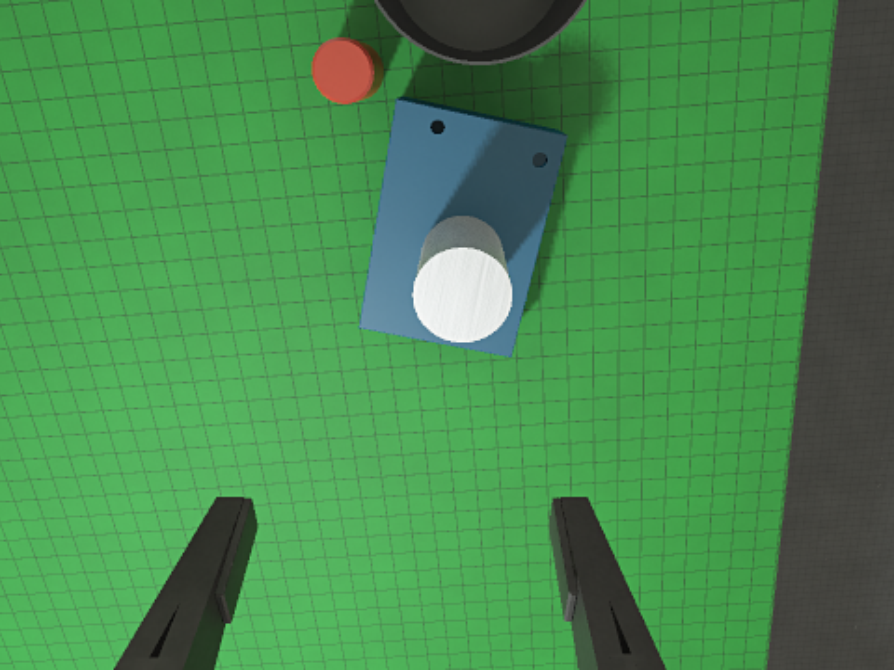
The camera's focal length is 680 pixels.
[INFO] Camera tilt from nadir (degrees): 21 degrees
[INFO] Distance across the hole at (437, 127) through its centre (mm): 7mm
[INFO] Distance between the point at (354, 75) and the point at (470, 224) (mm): 86mm
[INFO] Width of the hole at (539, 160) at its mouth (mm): 7mm
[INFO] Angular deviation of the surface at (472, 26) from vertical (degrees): 90 degrees
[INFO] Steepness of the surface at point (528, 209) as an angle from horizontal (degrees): 0 degrees
